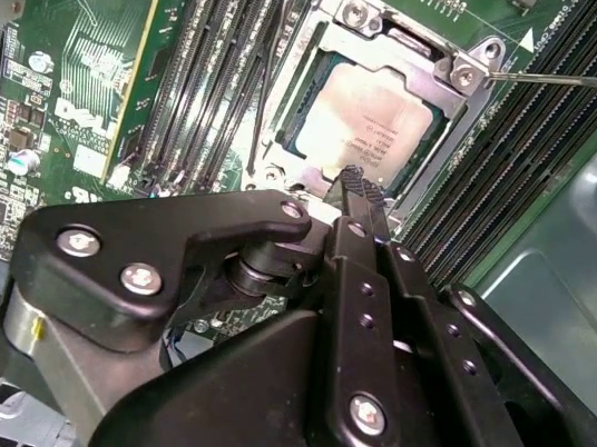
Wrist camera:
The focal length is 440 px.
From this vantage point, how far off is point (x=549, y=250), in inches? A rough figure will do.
7 inches, roughly.
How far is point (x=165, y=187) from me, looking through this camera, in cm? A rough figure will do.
Close to 18 centimetres.
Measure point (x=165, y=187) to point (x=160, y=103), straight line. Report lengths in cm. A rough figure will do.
My estimate is 3 centimetres.
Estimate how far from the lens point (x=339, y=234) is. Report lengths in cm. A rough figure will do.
Roughly 11 centimetres.
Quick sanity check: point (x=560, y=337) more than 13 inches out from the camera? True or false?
False.
